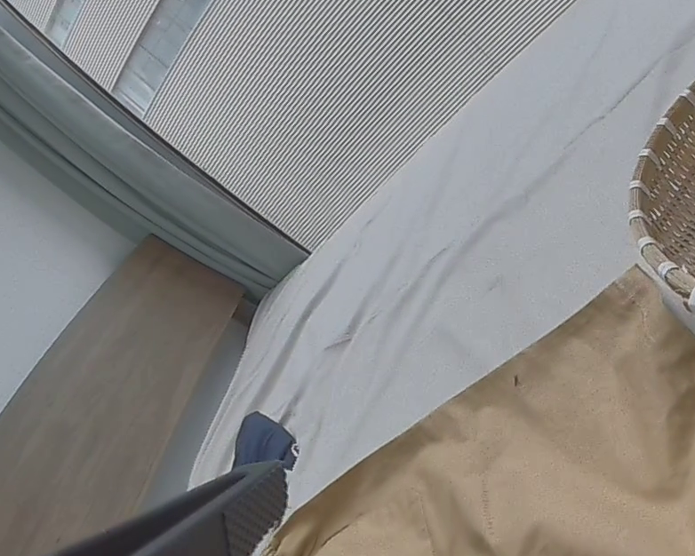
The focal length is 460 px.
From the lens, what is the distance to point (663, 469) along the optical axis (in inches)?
8.21

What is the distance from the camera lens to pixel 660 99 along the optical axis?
398 mm

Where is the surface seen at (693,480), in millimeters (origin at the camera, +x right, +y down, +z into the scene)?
(174, 114, 188)

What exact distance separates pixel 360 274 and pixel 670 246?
2.405ft

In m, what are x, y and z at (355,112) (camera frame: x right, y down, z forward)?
(0.008, -0.495, 1.363)

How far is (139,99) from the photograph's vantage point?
1.508 metres

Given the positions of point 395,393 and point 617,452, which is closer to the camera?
point 617,452

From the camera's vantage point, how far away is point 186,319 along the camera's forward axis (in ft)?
4.915

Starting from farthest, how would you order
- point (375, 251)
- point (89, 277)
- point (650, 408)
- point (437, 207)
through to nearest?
point (89, 277) → point (375, 251) → point (437, 207) → point (650, 408)

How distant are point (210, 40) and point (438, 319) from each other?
1.227m

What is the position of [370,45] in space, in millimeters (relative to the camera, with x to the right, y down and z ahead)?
(38, -658, 1242)

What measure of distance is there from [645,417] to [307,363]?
2.323 feet

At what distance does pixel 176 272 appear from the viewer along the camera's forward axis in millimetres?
1588

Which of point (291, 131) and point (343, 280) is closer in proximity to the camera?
point (343, 280)

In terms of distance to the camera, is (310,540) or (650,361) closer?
(650,361)

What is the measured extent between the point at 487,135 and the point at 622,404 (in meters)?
0.669

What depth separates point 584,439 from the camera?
274 millimetres

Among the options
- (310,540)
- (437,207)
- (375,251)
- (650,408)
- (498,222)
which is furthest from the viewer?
(375,251)

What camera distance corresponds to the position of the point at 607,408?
0.269m

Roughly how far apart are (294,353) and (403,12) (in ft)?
3.076

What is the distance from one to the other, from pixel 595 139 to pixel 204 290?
4.534 feet

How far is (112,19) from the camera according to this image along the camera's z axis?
4.532ft

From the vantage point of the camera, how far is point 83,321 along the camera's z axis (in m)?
1.307
